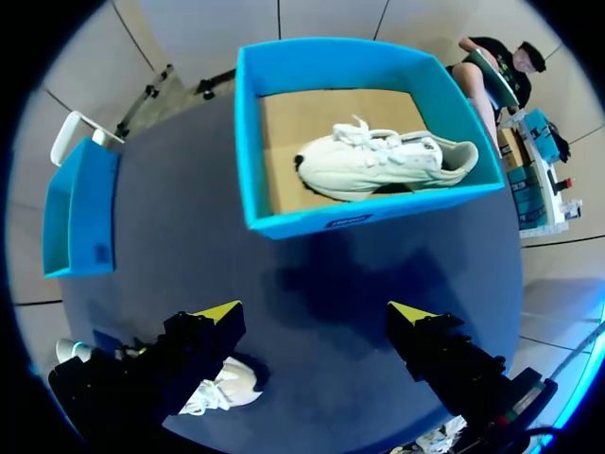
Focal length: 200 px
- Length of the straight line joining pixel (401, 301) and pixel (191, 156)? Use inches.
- 18.7 inches.
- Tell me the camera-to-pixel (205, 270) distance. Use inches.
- 11.6 inches.
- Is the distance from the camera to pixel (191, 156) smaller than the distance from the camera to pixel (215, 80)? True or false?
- True.
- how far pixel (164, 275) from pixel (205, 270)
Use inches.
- 3.9 inches.
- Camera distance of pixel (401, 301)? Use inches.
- 12.3 inches.
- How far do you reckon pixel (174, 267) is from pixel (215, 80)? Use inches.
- 68.1 inches.
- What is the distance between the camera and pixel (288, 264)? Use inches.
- 12.1 inches.
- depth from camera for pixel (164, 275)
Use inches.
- 11.3 inches.
